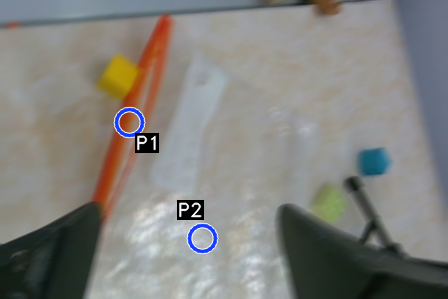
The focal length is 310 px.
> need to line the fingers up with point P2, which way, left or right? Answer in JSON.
{"value": "right"}
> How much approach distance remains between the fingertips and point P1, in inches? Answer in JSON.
{"value_in": 5.1}
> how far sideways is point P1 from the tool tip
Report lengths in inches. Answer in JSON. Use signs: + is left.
{"left_in": 2.1}
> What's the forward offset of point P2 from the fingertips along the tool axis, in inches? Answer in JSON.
{"value_in": 3.0}
